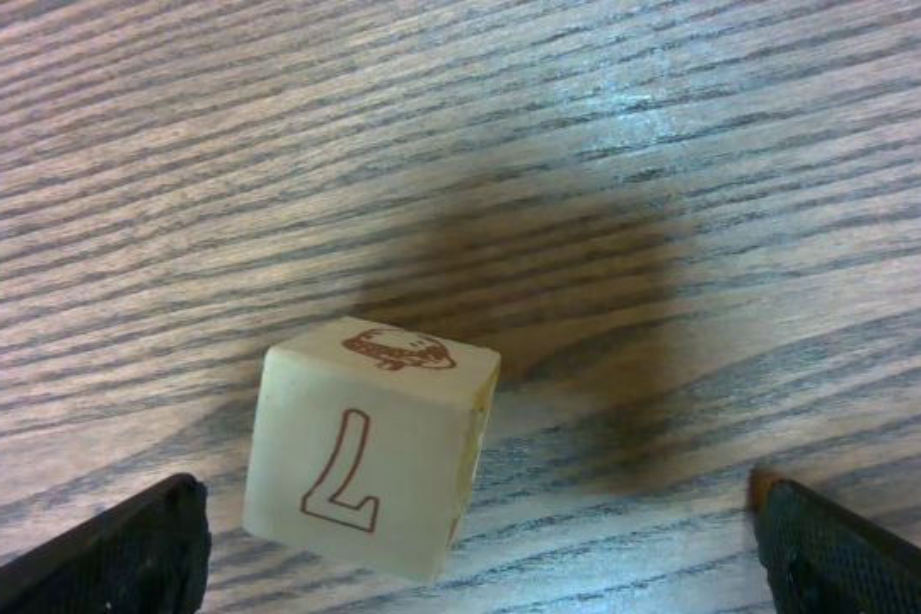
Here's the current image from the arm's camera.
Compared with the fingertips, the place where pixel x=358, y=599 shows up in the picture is lower.
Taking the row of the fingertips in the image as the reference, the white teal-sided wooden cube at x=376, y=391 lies above it.
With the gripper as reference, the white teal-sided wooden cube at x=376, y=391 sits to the left.
